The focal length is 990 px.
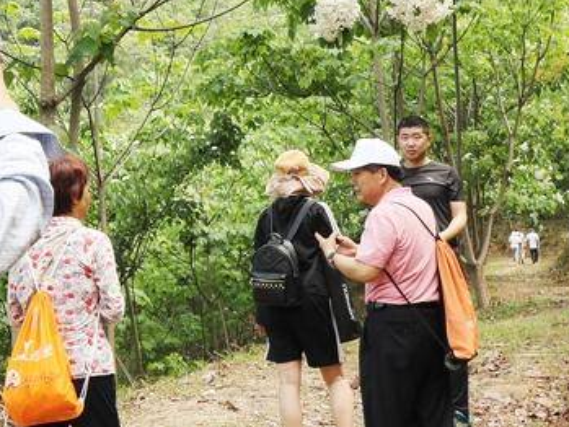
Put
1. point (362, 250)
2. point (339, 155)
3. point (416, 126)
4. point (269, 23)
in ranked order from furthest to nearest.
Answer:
point (339, 155) → point (269, 23) → point (416, 126) → point (362, 250)

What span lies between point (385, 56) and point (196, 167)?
4599 millimetres

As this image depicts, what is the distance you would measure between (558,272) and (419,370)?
86.1 ft

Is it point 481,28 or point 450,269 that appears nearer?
point 450,269

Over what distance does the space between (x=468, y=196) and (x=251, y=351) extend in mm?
5800

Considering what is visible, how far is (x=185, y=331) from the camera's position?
23862mm

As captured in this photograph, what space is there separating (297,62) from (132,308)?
7.15 meters

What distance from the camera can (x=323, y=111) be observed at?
15.6 meters

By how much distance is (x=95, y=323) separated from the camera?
4.72 m

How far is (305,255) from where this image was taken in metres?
6.36

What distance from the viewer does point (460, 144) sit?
52.7 feet

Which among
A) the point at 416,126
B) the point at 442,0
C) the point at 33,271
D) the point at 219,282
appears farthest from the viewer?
the point at 219,282

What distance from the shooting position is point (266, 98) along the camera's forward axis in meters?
14.3

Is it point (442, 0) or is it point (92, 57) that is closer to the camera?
point (92, 57)

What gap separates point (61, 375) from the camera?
4335 mm

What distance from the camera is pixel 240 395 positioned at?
10253 mm

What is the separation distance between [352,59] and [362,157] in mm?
8466

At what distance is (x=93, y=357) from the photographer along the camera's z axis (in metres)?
4.64

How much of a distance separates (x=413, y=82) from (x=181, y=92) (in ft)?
12.7

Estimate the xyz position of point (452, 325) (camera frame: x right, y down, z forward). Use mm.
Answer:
(877, 582, 5560)

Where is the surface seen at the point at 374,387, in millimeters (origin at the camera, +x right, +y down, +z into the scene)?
(472, 934, 5665)

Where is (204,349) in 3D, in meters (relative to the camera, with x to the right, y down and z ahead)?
(-1.94, 3.23, 24.15)

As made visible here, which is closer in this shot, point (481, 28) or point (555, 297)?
point (481, 28)
